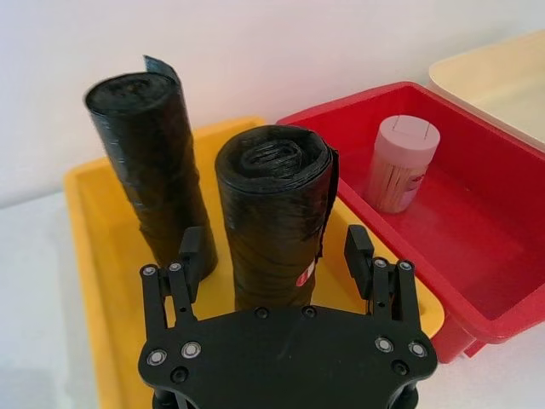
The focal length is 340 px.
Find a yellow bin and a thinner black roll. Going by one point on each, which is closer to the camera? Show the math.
Yellow bin: at (94, 247), depth ≈ 23.9 cm
Thinner black roll: at (146, 163), depth ≈ 18.1 cm
Comparison: 18.1 < 23.9
Closer to the camera: thinner black roll
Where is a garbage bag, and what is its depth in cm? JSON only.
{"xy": [272, 214], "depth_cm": 12.6}
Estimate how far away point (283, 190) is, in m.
0.119
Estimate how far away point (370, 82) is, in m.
0.454
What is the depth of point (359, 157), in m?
0.385
